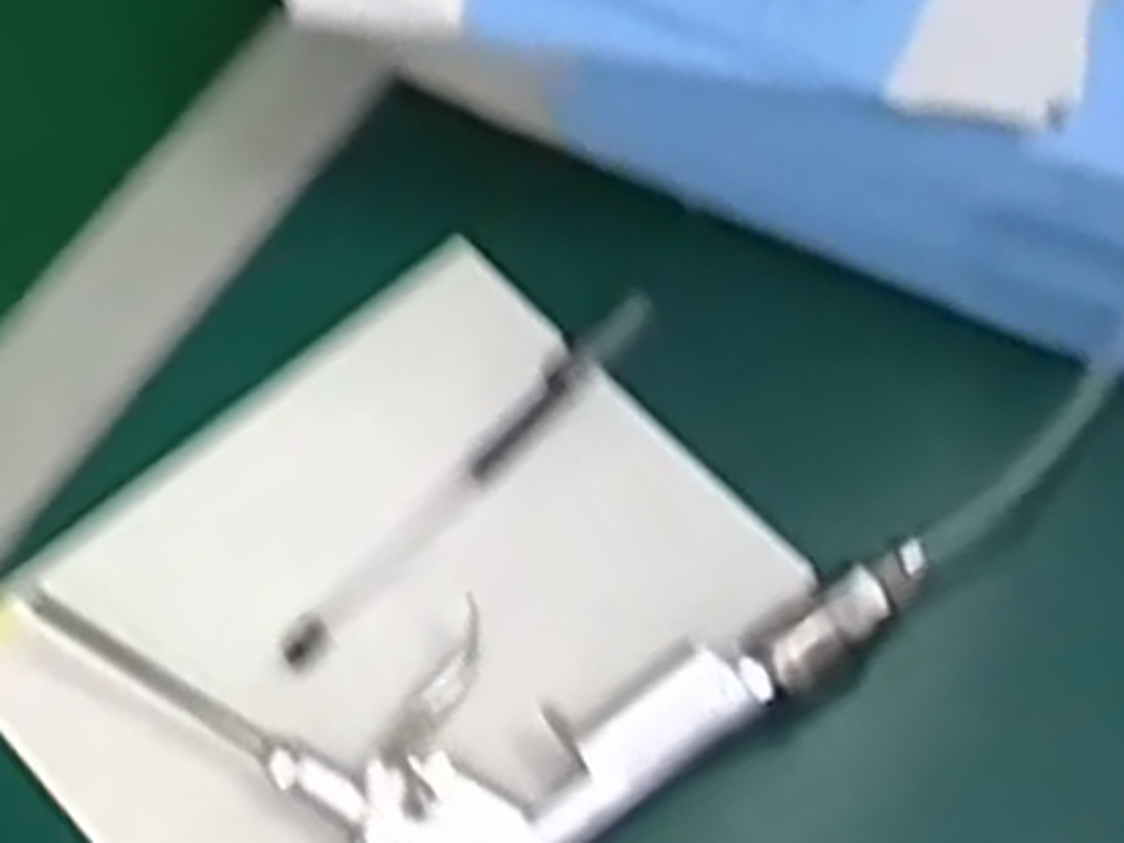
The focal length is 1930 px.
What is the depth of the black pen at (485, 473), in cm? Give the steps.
Edges: (647, 297), (283, 661)
Physical size parallel to the image plane ≈ 14.1 cm
Apparent size = √((647 - 283)² + (661 - 297)²) = 515 px
Depth = focal length · physical size / apparent size = 1930 · 14.1 / 515 = 52.8 cm
